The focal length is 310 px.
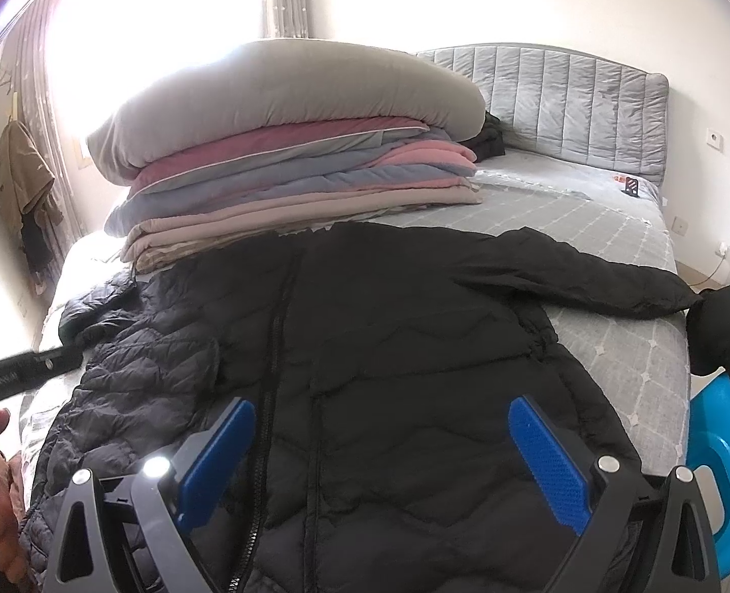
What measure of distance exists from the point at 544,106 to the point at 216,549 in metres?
1.885

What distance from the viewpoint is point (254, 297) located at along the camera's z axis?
416mm

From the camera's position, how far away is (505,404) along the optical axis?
23.9 centimetres

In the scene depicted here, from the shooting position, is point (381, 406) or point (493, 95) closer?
point (381, 406)

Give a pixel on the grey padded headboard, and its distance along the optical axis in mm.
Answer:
(573, 111), 1103 mm

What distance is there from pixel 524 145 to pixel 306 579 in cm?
182.9

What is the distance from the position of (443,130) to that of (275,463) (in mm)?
752

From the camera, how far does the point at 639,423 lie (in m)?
0.201

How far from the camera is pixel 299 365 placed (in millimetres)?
308

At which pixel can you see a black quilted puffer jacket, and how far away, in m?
[406,359], 0.300 m

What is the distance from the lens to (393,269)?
44.1cm

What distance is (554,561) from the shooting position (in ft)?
0.346

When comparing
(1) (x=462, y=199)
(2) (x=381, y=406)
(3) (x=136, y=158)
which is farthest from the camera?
(1) (x=462, y=199)

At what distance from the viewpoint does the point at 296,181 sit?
2.066ft

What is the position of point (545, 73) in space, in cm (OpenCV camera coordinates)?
(90.0, -118.6, 111.6)

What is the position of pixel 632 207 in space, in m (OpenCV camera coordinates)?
(0.903, -0.329, 0.746)

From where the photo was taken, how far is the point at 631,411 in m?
0.215

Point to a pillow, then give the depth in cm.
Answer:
[291,88], 51.2 cm

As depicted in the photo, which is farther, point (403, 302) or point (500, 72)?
point (500, 72)

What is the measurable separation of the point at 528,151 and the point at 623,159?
0.535 m
